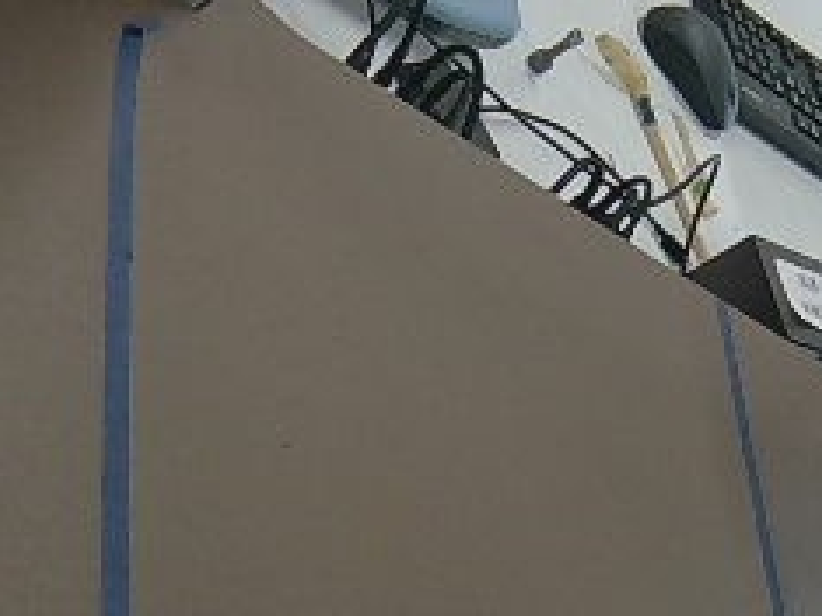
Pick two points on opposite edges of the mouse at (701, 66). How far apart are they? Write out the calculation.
Actual size ≈ 10.0 cm
Edges: (657, 9), (737, 111)
Size in the image = sqrt((737 - 657)^2 + (111 - 9)^2) = 130 px
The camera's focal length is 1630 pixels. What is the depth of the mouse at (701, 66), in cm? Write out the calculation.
Depth = focal length * actual size / size in the image = 1630 * 10.0 / 130 = 125.4 cm
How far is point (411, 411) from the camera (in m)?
0.657
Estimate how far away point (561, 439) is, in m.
0.732
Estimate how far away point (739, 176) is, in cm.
128.6
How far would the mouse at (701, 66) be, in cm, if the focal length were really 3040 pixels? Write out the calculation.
Depth = focal length * actual size / size in the image = 3040 * 10.0 / 130 = 233.8 cm
